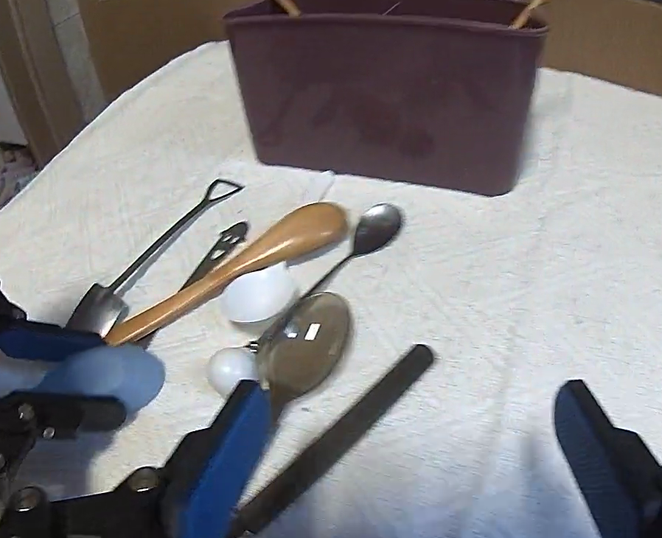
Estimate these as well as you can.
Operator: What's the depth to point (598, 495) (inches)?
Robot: 2.8 in
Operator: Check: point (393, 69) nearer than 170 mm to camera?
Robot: No
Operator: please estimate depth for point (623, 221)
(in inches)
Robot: 8.9 in
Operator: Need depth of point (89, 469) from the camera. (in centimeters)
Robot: 16.9 cm
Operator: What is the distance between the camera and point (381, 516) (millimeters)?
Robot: 145 mm
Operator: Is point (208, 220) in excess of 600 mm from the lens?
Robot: No
